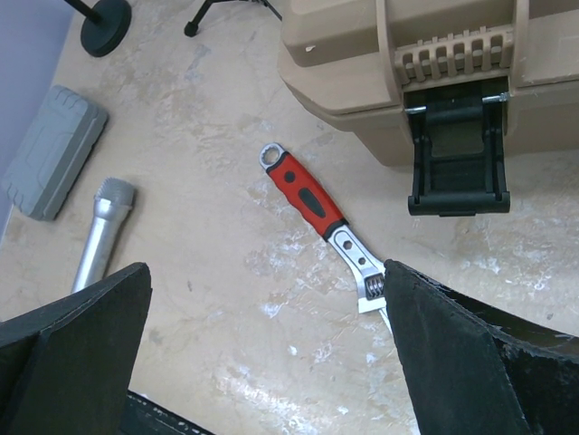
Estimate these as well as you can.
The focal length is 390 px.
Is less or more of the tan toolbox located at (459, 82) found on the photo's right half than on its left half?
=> more
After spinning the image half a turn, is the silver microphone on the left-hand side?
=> no
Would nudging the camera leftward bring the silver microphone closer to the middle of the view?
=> yes
